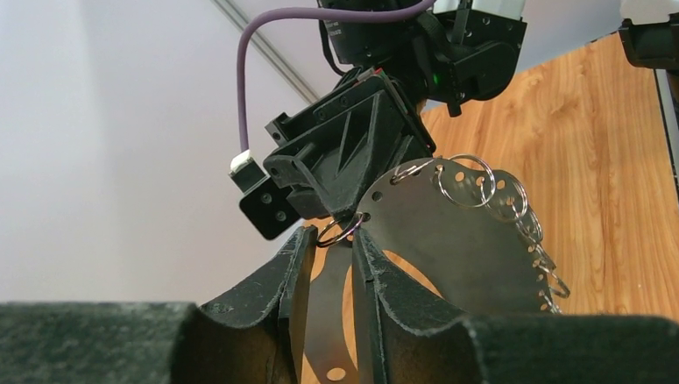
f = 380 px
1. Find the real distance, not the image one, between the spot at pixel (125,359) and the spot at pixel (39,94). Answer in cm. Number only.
81.8
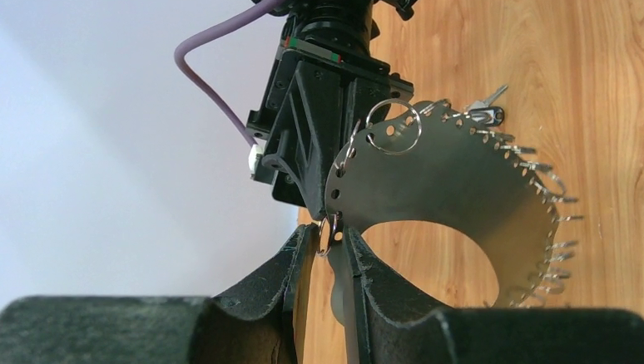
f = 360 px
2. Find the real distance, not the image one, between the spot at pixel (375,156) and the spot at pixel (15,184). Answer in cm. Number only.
69.5
